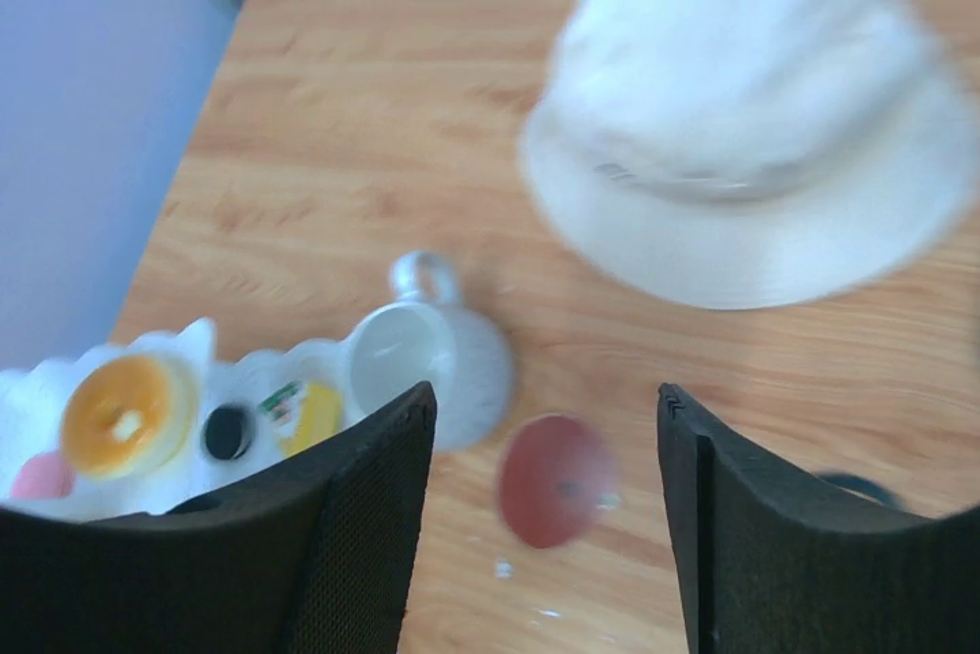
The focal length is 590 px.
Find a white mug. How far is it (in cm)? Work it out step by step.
Pixel: (422, 339)
Edge pixels: (364, 319), (504, 411)
Size in pixels = sqrt((504 - 364)^2 + (411 - 319)^2) = 168 px
Physical size: about 10.3 cm
Depth = focal length * physical size / size in pixels = 590 * 10.3 / 168 = 36.2 cm
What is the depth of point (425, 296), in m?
0.38
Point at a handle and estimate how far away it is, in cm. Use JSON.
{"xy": [418, 262], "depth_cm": 38.4}
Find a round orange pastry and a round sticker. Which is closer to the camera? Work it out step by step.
Round orange pastry: at (129, 412), depth: about 30.9 cm
Round sticker: at (558, 470), depth: about 38.4 cm
Compare the depths: 30.9 < 38.4
Closer: round orange pastry
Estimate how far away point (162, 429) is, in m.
0.31
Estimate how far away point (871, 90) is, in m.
0.28
